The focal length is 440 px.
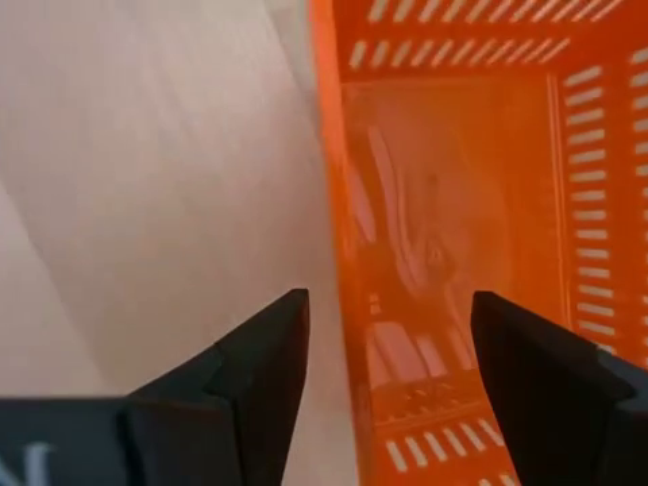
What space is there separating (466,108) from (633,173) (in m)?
0.057

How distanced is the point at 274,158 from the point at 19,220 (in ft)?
0.237

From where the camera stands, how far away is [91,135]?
0.416ft

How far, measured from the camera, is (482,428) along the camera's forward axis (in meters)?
0.153

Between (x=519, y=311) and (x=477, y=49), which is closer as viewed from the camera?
(x=519, y=311)

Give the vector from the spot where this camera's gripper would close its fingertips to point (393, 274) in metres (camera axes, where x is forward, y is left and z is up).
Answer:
(0.039, -0.006, 0.008)

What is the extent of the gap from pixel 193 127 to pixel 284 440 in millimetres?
91

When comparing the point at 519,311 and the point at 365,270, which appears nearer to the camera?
the point at 519,311

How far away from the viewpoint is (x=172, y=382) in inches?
2.48

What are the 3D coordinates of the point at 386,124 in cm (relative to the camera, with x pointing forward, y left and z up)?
(14.2, -2.1, 3.8)

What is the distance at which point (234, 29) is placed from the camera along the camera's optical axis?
0.430 feet

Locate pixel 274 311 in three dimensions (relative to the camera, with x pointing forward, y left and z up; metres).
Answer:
(0.091, 0.010, -0.014)

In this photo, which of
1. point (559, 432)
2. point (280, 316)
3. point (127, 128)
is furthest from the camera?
point (127, 128)

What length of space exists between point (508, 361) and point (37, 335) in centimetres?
12.5

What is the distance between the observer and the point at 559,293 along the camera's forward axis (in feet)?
0.524

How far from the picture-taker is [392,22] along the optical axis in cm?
11.7

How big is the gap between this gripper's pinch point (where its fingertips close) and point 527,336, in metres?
0.037

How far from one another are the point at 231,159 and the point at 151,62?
34 mm

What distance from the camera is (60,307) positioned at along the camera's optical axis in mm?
128

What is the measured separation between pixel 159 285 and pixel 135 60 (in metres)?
0.065

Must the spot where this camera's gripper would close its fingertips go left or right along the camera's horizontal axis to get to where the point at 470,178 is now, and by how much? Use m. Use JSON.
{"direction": "right", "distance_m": 0.033}

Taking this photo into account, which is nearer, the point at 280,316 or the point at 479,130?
the point at 280,316

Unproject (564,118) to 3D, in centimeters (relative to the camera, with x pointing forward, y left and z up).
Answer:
(15.3, -8.7, 4.5)

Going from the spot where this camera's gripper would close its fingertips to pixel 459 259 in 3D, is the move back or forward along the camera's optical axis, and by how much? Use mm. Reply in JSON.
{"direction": "forward", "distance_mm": 43}

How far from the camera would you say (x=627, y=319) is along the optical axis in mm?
141

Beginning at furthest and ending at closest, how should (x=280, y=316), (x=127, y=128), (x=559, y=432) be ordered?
(x=127, y=128), (x=280, y=316), (x=559, y=432)

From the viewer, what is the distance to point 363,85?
140mm
